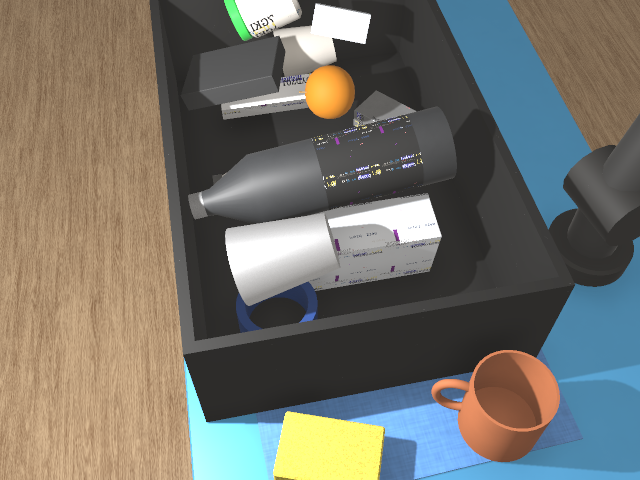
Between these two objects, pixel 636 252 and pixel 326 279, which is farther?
pixel 636 252

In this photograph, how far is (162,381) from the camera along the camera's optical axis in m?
1.513

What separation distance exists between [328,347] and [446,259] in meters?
0.284

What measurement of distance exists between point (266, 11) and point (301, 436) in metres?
0.582

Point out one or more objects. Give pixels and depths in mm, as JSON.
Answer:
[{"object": "bottle", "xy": [334, 170], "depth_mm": 800}, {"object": "cup", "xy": [280, 255], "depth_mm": 763}]

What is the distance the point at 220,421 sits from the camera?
0.818m

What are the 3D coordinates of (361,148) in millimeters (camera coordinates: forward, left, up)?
(803, -47, 104)

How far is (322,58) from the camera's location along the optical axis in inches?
40.92

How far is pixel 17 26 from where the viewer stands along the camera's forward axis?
2229 millimetres

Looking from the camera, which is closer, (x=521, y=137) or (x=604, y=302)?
(x=604, y=302)

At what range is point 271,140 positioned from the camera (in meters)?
1.075

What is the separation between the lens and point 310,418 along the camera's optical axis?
0.775 m

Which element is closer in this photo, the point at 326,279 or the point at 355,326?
the point at 355,326

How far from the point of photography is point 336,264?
30.67 inches

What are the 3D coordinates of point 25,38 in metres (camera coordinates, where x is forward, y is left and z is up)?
(2.194, 0.914, 0.625)

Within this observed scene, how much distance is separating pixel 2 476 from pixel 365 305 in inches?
36.44

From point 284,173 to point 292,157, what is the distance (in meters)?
0.022

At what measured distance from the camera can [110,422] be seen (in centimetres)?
146.0
